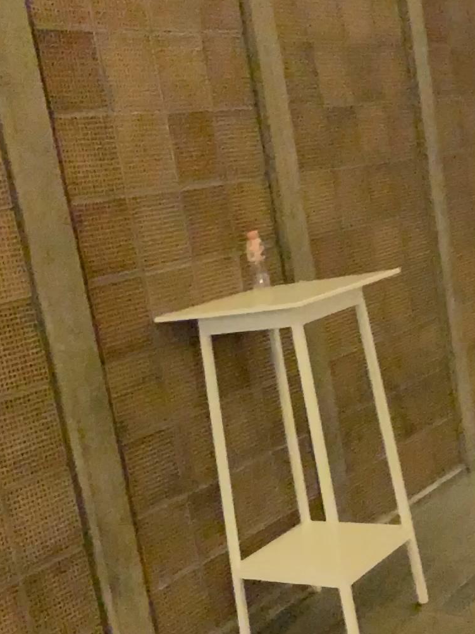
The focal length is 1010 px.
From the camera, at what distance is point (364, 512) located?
423 cm

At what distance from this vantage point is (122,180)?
327 centimetres

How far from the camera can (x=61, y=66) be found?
3079 millimetres

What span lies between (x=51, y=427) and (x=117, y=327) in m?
0.42

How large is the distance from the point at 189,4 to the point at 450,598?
2.27 meters

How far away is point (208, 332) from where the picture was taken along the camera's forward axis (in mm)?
3087

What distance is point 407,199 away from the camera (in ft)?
15.4

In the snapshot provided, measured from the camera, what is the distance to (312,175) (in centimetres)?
411

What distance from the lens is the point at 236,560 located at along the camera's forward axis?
3.47 meters

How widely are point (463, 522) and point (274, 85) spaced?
77.2 inches

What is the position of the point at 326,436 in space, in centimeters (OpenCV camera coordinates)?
(36, 48, 404)

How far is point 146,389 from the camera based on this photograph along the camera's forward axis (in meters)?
3.26

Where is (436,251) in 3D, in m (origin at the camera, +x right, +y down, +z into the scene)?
(0.94, -0.31, 4.79)

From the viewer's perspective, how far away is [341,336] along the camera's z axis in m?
4.06

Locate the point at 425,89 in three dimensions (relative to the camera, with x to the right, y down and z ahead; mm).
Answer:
(892, -1068, 4842)
